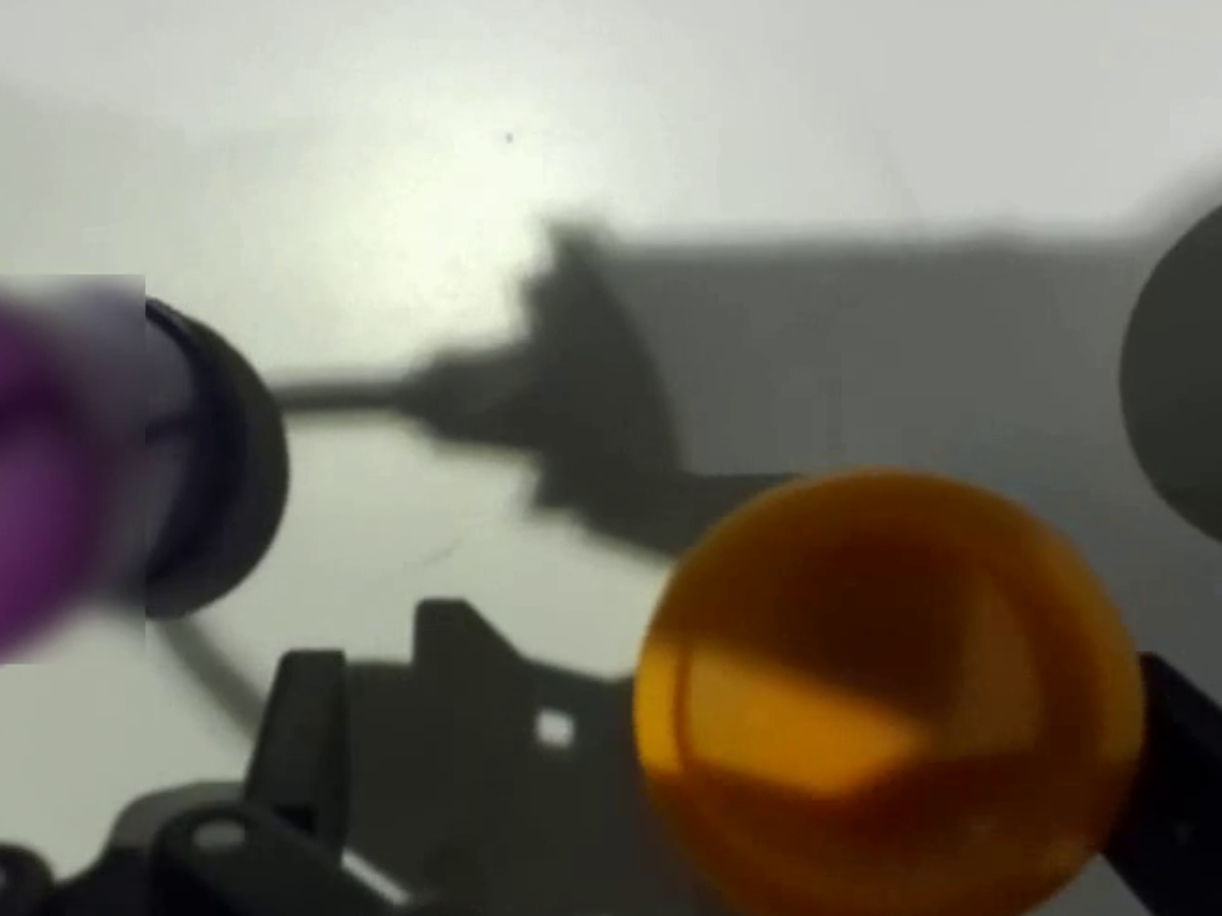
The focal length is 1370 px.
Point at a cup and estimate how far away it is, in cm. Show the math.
Pixel: (887, 707)
Opposite edges: (633, 708), (1142, 708)
Apparent span = 1142 - 633 = 509 px
True span ≈ 5.2 cm
Distance = focal length · true span / apparent span = 1370 · 5.2 / 509 = 14.0 cm
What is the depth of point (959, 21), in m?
0.182
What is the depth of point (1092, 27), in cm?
18.0
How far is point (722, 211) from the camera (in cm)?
19.1
